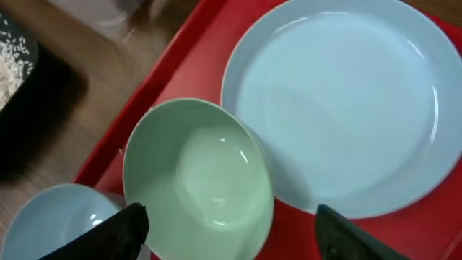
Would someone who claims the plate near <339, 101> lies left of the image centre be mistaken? yes
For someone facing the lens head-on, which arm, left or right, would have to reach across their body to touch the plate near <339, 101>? right
